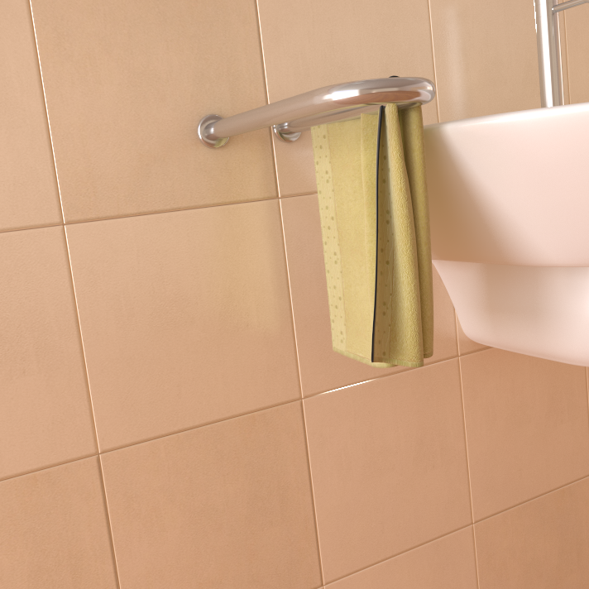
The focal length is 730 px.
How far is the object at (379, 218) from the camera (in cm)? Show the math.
Endpoints: (364, 113), (383, 365)
Real size ~ 28.0 cm
Apparent size = sqrt((383 - 364)**2 + (365 - 113)**2) = 253 px
Distance from the camera = focal length * real size / apparent size = 730 * 28.0 / 253 = 80.8 cm
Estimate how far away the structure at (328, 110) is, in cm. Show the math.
Endpoints: (201, 140), (432, 83)
Real size ~ 25.1 cm
Apparent size = sqrt((432 - 201)**2 + (140 - 83)**2) = 238 px
Distance from the camera = focal length * real size / apparent size = 730 * 25.1 / 238 = 77.0 cm
